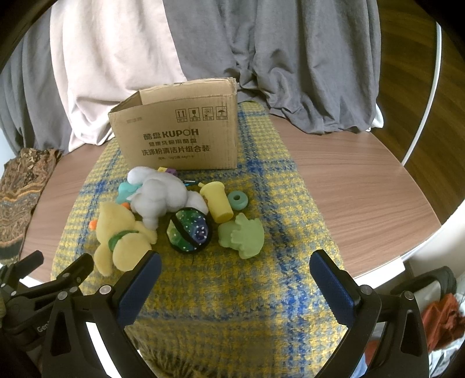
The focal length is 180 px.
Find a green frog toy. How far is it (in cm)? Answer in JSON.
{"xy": [243, 238], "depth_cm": 21.8}
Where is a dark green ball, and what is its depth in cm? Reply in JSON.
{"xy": [189, 230], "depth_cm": 20.5}
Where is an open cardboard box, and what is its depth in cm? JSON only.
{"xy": [180, 136], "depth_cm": 28.3}
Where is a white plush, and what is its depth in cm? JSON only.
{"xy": [159, 194], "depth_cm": 23.8}
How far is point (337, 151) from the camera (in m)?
0.41
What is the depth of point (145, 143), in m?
0.29
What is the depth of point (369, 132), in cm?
50.9
